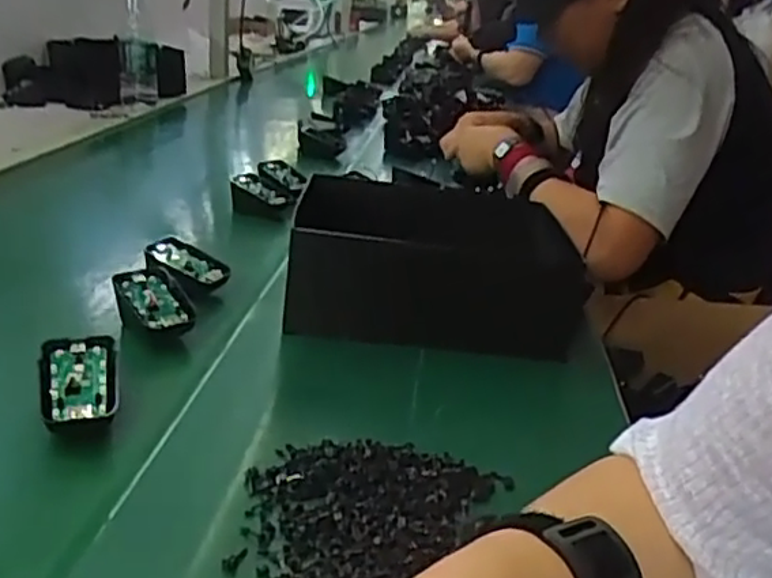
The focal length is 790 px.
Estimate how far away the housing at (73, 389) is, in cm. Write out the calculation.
Edges: (78, 338), (78, 426)
Actual size ≈ 5.5 cm
Apparent size = 426 − 338 = 88 px
Distance from the camera = focal length × actual size / apparent size = 790 × 5.5 / 88 = 49.4 cm
